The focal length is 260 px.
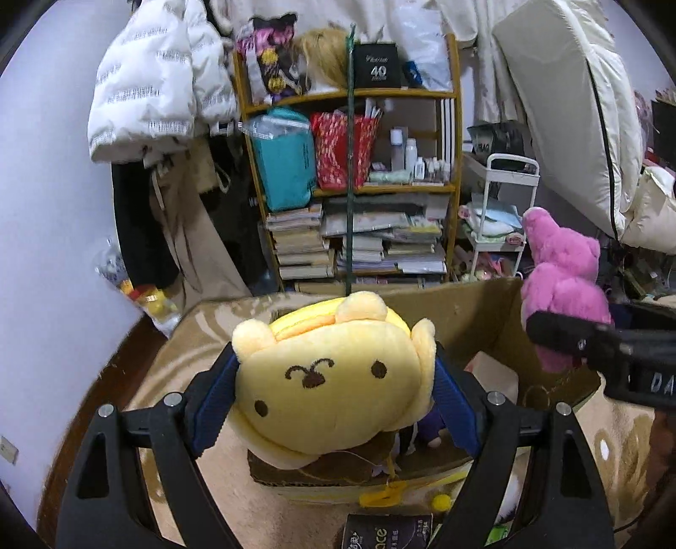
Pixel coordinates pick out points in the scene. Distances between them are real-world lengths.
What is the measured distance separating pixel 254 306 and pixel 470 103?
1.11 metres

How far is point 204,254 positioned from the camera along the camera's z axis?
863 millimetres

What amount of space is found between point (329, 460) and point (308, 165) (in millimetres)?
803

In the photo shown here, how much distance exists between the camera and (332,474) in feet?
0.29

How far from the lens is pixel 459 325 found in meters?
0.24

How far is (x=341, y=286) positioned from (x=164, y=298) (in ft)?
2.23

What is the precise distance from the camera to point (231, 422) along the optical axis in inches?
3.46

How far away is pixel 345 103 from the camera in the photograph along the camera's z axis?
698 mm

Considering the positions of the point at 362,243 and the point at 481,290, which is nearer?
the point at 481,290

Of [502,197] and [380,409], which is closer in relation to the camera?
[380,409]

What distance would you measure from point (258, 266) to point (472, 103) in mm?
1145

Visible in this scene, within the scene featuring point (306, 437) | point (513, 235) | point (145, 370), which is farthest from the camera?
point (145, 370)

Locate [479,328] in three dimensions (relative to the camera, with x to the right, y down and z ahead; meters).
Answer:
(0.154, 0.057, 0.242)

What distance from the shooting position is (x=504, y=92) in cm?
63.5

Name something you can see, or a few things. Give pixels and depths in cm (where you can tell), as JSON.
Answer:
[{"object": "small purple toy", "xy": [431, 427], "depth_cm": 18.1}, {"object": "yellow bear plush", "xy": [330, 380], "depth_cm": 8.7}, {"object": "dark packet", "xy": [389, 532]}, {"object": "cluttered wooden shelf", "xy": [351, 186], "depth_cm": 73.3}, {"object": "open cardboard box", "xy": [469, 317], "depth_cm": 23.4}]

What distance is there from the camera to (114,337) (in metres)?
0.77

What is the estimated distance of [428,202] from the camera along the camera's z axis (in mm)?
893

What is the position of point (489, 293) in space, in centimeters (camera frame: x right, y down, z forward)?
(15.2, 1.8, 22.3)
